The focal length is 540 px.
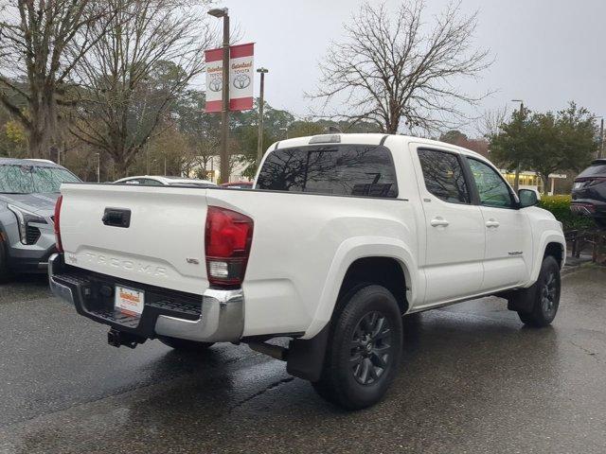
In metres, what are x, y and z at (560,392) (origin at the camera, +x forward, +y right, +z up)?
(4.05, 1.92, -1.24)

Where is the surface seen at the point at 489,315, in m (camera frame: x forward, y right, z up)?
(6.65, 2.28, -1.09)

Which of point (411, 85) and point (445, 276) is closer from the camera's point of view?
point (445, 276)

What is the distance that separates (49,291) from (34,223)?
900 mm

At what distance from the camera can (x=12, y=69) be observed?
14773 mm

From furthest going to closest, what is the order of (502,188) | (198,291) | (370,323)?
(502,188)
(370,323)
(198,291)

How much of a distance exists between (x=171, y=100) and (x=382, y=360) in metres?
18.0

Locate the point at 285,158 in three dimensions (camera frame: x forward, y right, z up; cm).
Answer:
(473, -15, 60)

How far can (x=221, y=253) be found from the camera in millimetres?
2824

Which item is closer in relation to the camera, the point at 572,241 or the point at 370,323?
the point at 370,323

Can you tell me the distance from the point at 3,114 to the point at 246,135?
101 ft

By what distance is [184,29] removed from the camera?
18.4m

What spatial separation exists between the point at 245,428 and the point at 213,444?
0.87ft

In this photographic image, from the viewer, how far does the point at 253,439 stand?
3.18 m

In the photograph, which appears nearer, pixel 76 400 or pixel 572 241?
pixel 76 400

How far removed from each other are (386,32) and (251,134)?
38.6 metres

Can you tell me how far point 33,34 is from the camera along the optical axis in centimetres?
1319

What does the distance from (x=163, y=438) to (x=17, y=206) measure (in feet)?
17.0

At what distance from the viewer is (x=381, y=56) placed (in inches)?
659

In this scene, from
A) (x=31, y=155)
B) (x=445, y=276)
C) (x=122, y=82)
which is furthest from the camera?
(x=122, y=82)

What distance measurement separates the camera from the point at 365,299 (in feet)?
11.5

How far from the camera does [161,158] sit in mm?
47938

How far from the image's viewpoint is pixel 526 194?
5.34 metres
